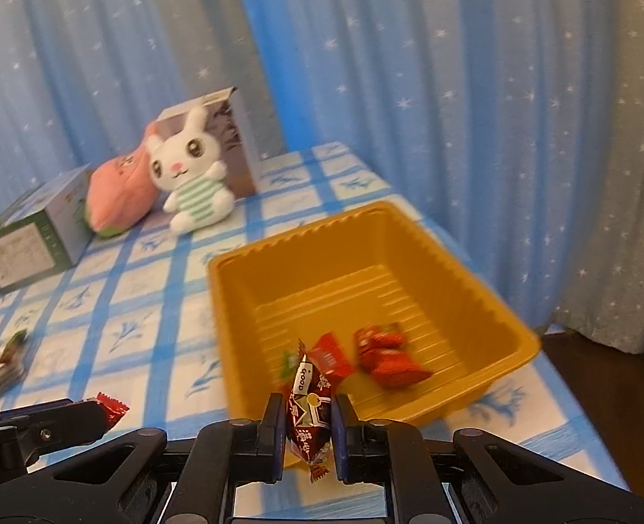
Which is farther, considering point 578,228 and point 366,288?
point 578,228

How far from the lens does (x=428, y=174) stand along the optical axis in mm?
899

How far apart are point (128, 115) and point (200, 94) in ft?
0.732

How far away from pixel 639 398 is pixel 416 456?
1364 mm

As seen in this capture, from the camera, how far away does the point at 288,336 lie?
16.17 inches

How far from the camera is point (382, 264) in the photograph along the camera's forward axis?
0.472 meters

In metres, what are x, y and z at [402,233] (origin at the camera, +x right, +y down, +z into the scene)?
(0.083, -0.030, 0.424)

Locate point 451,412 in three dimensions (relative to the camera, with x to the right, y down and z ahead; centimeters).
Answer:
(10.1, 11.3, 29.5)

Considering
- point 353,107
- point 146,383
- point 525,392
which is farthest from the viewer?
point 353,107

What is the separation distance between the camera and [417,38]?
0.739 meters

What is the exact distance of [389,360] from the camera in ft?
1.042

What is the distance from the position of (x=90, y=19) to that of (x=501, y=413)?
1.040 meters

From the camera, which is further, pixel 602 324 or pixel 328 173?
pixel 602 324

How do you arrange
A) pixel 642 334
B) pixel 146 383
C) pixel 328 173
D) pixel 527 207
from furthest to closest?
pixel 642 334
pixel 527 207
pixel 328 173
pixel 146 383

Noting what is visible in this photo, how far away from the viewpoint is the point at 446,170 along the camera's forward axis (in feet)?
2.869

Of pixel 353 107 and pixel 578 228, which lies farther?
pixel 578 228

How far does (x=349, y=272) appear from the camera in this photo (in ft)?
1.546

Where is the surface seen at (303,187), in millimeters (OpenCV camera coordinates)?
(-31, -126, 702)

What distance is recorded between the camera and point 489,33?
72.5cm

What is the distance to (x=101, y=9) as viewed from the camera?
73.0 centimetres

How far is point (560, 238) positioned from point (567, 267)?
5.11 inches

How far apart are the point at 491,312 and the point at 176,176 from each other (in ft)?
1.646

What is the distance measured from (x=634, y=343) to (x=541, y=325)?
34.2cm
